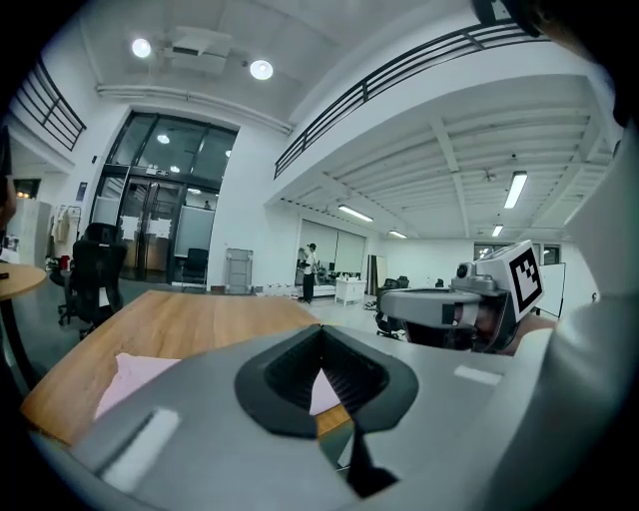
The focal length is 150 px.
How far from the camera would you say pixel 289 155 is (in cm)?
331.2

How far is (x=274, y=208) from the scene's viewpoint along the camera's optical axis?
4.053 m

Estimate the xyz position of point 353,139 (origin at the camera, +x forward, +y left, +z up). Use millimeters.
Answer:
(1398, -393, 1245)

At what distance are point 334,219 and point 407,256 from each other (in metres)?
3.526

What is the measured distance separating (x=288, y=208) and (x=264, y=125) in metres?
2.731

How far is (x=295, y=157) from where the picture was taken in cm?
298.1

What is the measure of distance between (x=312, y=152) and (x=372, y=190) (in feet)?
4.918

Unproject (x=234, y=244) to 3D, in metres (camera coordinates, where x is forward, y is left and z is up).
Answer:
(3.492, 2.096, 0.221)

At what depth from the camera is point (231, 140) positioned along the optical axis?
135.90 inches

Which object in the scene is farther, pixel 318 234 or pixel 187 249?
pixel 318 234

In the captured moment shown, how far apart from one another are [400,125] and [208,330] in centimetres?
207.6

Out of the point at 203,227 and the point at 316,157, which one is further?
the point at 203,227

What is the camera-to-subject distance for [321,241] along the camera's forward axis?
17.165 ft

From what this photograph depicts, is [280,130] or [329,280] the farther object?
[329,280]

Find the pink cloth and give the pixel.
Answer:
(129, 379)

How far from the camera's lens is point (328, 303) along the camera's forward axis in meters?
4.493

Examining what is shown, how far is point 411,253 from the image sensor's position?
5.744 m

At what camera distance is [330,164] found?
6.333 feet
